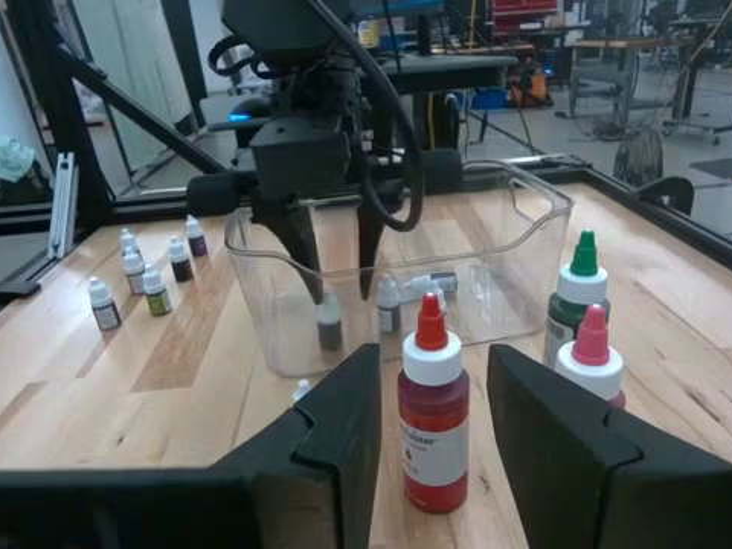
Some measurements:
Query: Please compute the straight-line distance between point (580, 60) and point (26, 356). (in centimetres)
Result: 376.6 centimetres.
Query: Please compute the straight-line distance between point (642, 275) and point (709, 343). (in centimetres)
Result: 11.5 centimetres.
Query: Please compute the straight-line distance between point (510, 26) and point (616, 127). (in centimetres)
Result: 99.2 centimetres.
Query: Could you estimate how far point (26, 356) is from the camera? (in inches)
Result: 16.9 inches.
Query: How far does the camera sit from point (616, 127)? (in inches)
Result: 126.5 inches.
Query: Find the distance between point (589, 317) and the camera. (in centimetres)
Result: 21.0 centimetres.
